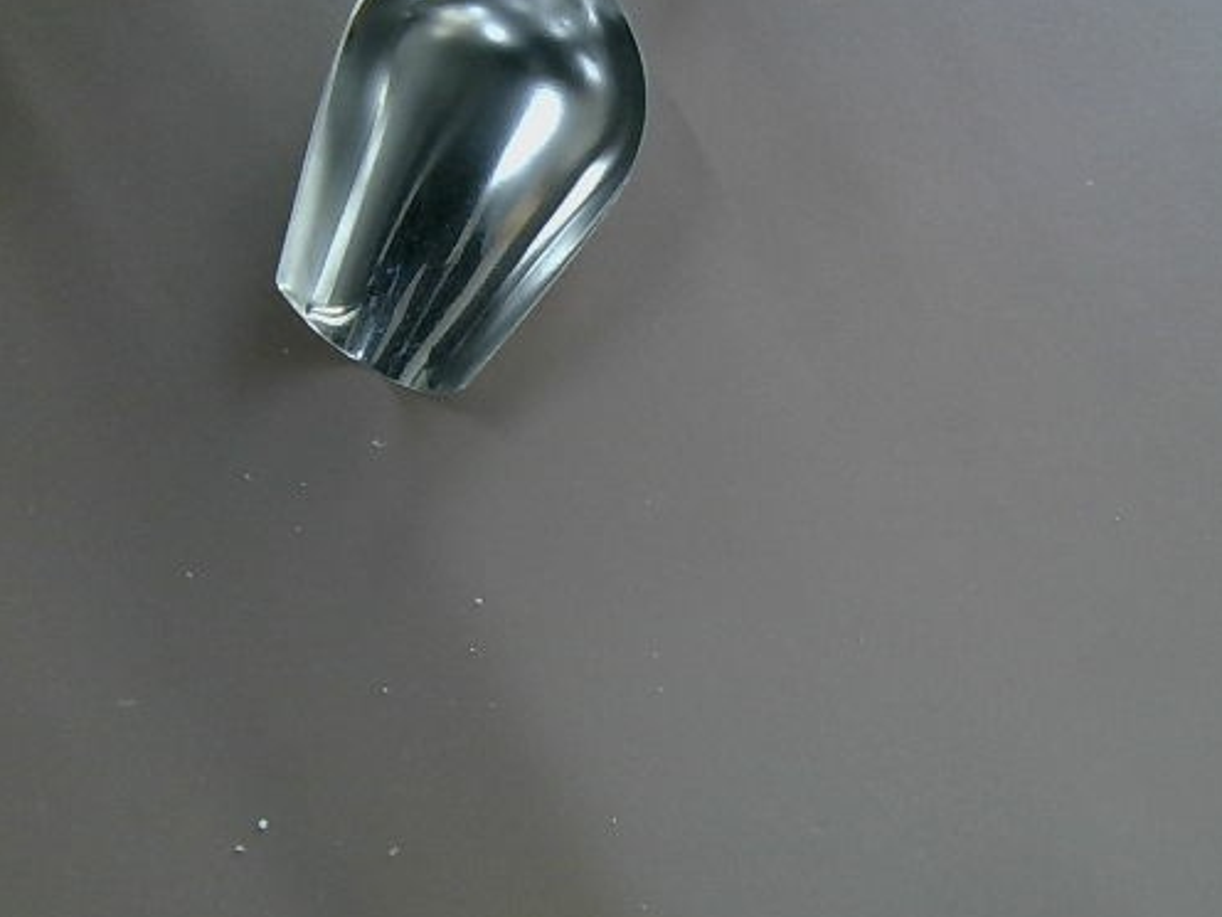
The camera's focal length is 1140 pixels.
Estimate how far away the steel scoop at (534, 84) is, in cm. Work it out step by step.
Real size ~ 9.4 cm
Opposite edges: (348, 22), (645, 121)
Apparent size = sqrt((645 - 348)**2 + (121 - 22)**2) = 313 px
Depth = focal length * real size / apparent size = 1140 * 9.4 / 313 = 34.2 cm
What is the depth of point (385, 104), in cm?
35.2
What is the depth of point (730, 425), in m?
0.388
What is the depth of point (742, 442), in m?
0.388
